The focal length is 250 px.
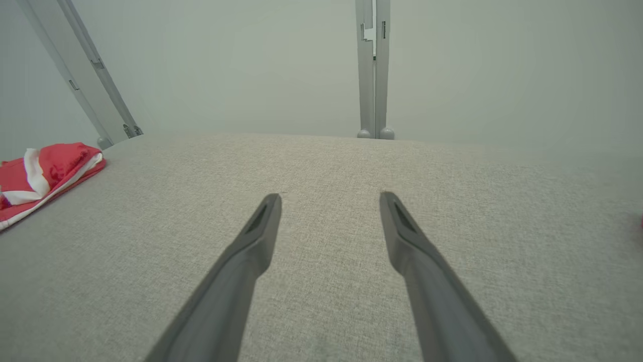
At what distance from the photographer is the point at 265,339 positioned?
0.166 m

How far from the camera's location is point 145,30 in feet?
2.512

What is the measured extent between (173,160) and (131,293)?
0.818 feet

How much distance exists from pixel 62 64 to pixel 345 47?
989mm

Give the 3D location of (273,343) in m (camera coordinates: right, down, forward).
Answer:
(-0.033, 0.109, 0.164)

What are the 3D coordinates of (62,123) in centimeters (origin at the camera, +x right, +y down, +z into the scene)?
(-90.9, -19.8, 82.5)

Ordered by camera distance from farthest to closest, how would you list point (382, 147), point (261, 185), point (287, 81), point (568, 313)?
point (287, 81)
point (382, 147)
point (261, 185)
point (568, 313)

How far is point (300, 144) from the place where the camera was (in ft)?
1.335

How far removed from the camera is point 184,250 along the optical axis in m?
0.236

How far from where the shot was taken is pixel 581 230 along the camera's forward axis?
20.4cm

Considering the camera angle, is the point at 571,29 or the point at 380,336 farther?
the point at 571,29

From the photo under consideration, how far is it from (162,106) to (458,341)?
1.140 meters

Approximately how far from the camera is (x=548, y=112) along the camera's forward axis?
1.802ft

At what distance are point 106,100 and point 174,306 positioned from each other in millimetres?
1145

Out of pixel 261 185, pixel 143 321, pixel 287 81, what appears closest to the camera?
pixel 143 321

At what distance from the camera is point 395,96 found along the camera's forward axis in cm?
65.0

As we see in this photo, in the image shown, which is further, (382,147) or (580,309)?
(382,147)

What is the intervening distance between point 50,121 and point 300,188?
3.422 ft

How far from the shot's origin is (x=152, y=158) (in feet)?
1.377

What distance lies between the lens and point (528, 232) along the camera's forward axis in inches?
8.20

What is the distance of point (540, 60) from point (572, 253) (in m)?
0.515

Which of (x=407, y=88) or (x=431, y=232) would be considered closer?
(x=431, y=232)

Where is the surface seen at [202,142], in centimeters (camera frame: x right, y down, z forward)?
(-22.3, -7.0, 46.1)
